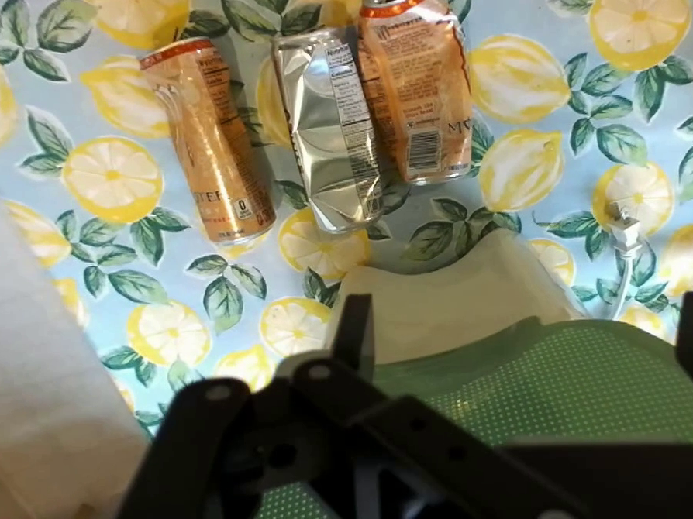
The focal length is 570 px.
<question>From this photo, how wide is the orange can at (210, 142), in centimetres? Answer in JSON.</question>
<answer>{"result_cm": 5.5}</answer>
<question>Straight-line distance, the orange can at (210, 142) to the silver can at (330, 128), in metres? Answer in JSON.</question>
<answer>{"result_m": 0.090}</answer>
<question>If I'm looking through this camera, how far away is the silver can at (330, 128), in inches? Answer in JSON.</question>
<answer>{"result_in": 17.2}</answer>
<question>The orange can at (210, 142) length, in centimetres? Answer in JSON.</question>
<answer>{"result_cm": 15.2}</answer>
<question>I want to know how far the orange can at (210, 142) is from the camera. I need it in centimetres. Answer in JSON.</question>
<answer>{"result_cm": 42.6}</answer>
